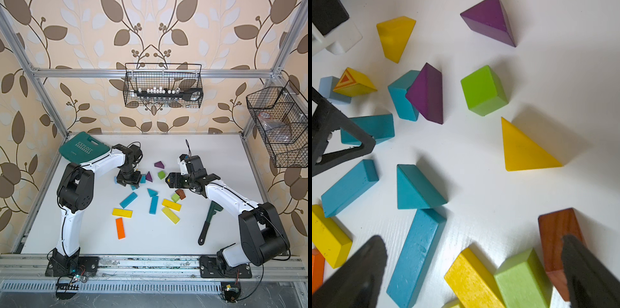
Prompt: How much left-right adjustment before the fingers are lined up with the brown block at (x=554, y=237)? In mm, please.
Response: right: 63

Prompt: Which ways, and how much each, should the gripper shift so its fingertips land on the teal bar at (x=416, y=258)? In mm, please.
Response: left: 53, down: 113, forward: 72

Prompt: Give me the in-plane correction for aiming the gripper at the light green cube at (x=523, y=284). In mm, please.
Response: right: 37, down: 75

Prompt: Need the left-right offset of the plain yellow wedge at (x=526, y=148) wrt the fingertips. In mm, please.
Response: right: 43

